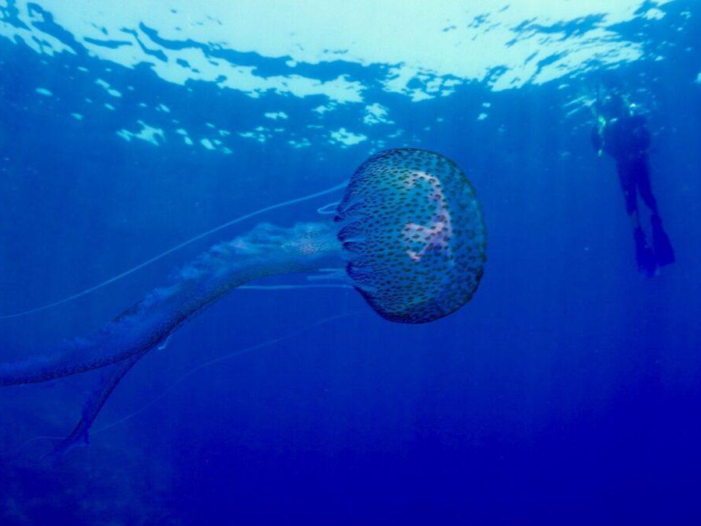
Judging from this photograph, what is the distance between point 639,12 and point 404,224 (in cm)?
1184

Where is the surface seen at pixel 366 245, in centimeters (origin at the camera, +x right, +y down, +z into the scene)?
(10, -11, 300)

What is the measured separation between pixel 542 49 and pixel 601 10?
166cm

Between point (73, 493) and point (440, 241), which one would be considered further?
point (73, 493)

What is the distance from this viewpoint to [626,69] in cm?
1368

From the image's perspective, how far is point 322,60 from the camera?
1236 cm

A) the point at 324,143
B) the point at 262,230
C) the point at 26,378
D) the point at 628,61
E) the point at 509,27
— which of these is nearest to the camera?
the point at 26,378

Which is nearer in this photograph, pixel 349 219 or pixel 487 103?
pixel 349 219

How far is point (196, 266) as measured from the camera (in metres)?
2.83

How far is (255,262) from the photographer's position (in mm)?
2944

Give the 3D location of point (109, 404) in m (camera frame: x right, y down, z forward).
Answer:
(-16.49, 9.63, 32.76)

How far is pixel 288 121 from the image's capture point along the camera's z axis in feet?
53.1

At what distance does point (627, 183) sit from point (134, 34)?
12.8 meters

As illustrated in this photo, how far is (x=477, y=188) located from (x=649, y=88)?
26.1ft

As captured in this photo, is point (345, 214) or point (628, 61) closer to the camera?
point (345, 214)

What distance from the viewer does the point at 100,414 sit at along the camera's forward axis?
25743 millimetres

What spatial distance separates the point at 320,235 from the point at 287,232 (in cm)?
22

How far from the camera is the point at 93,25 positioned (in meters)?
11.4

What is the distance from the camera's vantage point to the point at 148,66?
43.3 feet

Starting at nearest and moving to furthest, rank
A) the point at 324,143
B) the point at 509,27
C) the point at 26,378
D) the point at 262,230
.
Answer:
the point at 26,378 < the point at 262,230 < the point at 509,27 < the point at 324,143

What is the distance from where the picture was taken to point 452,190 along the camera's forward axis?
9.47 ft

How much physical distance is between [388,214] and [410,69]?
11.1 m

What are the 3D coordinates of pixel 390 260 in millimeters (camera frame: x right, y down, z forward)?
(241, -14, 2912)
